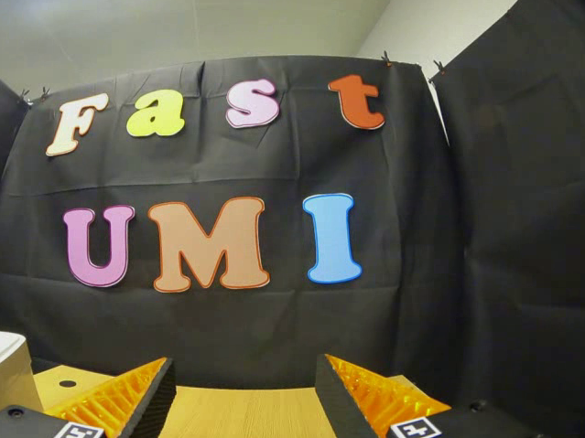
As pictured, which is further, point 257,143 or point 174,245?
point 257,143

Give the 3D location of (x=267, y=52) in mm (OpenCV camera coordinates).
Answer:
(-122, -1530, 2085)

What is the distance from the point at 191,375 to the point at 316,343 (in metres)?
0.376

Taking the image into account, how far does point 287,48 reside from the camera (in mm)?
2096

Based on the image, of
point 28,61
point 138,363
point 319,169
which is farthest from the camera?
point 28,61

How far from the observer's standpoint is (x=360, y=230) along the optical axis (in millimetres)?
889

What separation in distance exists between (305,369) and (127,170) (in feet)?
3.073

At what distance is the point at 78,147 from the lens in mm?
976

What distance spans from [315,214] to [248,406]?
0.629 metres

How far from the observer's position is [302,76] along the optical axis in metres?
1.242

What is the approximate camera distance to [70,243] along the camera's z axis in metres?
0.819

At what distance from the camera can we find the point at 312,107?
1.118 m

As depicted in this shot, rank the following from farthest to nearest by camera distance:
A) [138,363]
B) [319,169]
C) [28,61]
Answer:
[28,61]
[319,169]
[138,363]

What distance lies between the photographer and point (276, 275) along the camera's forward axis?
0.826 m

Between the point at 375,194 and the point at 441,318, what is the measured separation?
0.497 meters

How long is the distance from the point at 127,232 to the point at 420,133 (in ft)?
3.758

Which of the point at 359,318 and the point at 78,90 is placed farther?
the point at 78,90

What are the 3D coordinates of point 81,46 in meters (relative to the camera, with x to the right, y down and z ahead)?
(-1.292, -1.404, 1.317)

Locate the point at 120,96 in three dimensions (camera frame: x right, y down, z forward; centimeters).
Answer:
(-73.6, -66.7, 110.3)

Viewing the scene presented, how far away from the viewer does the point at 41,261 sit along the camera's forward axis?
0.786 m

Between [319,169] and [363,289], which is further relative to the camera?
[319,169]

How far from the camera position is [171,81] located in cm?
114.6

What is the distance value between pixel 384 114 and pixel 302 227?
697mm
